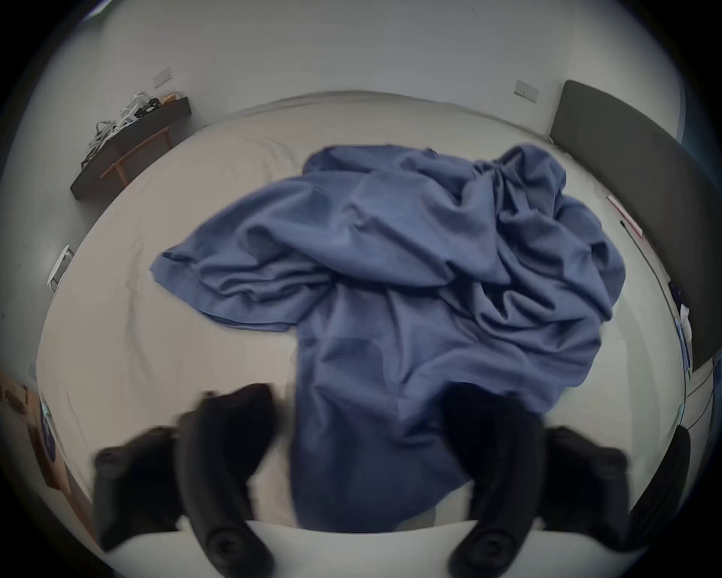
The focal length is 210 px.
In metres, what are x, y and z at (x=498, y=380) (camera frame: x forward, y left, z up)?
(0.121, -0.096, -0.063)

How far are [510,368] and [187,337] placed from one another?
23.3 cm

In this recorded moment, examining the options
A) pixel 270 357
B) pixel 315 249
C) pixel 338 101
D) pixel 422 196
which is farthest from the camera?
pixel 338 101

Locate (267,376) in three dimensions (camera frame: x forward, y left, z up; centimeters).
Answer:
(11.0, 5.5, -5.1)

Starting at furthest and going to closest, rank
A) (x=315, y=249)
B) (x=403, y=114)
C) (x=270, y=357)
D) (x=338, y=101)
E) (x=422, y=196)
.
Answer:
(x=338, y=101) → (x=403, y=114) → (x=422, y=196) → (x=315, y=249) → (x=270, y=357)

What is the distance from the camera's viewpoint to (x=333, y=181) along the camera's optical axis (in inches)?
7.88

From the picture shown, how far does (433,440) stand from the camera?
0.102 m

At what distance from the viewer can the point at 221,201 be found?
0.215 meters

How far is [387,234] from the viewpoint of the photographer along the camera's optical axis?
0.490ft

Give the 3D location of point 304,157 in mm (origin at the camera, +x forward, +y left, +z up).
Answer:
(273, 85, 198)

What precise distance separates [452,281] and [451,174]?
124mm

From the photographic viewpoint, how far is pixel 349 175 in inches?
8.16

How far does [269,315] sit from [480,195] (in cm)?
19.6

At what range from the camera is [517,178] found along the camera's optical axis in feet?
0.482

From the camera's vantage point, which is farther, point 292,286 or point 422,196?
point 422,196

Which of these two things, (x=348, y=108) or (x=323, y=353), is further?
(x=348, y=108)

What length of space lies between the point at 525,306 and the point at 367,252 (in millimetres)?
132

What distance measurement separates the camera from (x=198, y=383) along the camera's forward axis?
103mm

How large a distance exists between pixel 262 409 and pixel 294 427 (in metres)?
0.031

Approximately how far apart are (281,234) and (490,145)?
1.743 feet

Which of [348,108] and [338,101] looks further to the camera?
[338,101]

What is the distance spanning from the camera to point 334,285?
16.4 cm

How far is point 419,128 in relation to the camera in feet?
1.273
